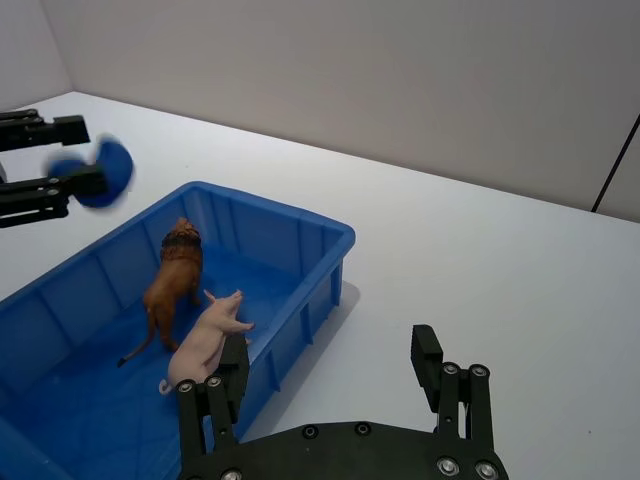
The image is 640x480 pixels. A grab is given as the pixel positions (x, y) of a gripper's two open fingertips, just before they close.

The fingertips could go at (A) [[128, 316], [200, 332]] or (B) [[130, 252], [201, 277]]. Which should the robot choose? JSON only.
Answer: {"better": "A", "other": "blocked"}

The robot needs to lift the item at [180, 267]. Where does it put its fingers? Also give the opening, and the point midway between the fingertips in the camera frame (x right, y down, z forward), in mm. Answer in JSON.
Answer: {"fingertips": [[149, 271], [209, 275]], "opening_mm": 52, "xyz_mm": [-114, 27, 323]}

